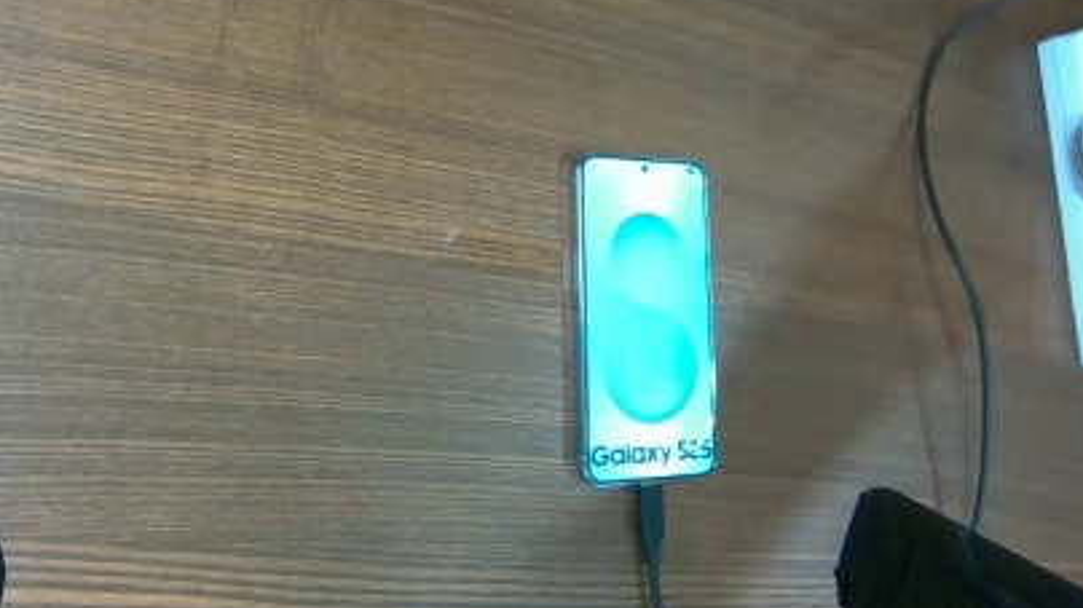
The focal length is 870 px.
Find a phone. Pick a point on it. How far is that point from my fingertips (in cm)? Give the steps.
Where the fingertips would meet: at (419, 536), depth ≈ 9.5 cm
Phone: at (644, 196), depth ≈ 39.8 cm
Forward = object depth - fingertip depth = 39.8 - 9.5 = 30.3 cm
Right of the fingertips ≈ 10.0 cm
Down from the fingertips ≈ -4.9 cm
Distance = √(forward² + right² + down²) = √(30.3² + 10.0² + (-4.9)²) = 32.3 cm
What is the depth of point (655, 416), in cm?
38.7
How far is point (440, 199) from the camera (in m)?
0.370
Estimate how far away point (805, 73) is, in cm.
45.9
